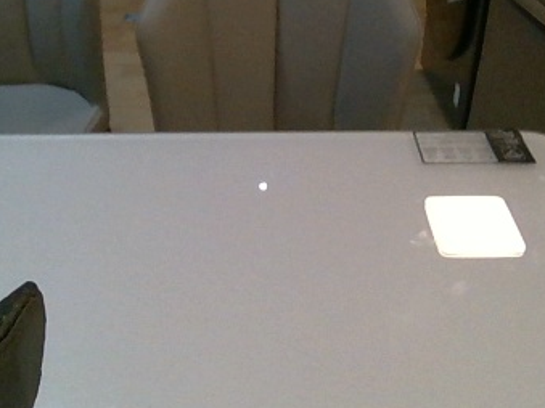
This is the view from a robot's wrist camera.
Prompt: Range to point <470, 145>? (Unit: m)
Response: 0.842 m

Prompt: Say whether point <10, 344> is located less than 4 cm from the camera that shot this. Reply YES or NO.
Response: NO

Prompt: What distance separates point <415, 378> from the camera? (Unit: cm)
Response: 52.8 cm

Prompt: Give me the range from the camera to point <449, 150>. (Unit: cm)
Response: 83.1 cm

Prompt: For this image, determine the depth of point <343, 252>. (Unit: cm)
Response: 65.5 cm

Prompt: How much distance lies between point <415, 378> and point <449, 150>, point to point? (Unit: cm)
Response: 38.6 cm

